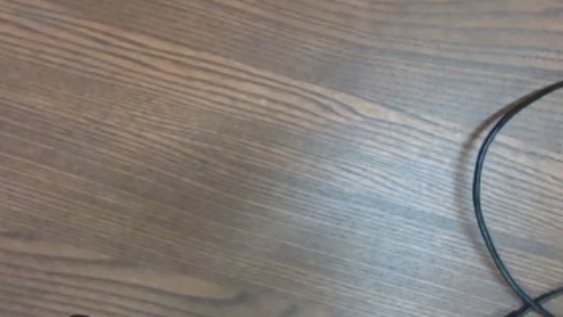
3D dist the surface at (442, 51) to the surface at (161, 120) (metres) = 0.222
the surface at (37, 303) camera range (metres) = 0.393
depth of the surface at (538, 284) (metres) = 0.373
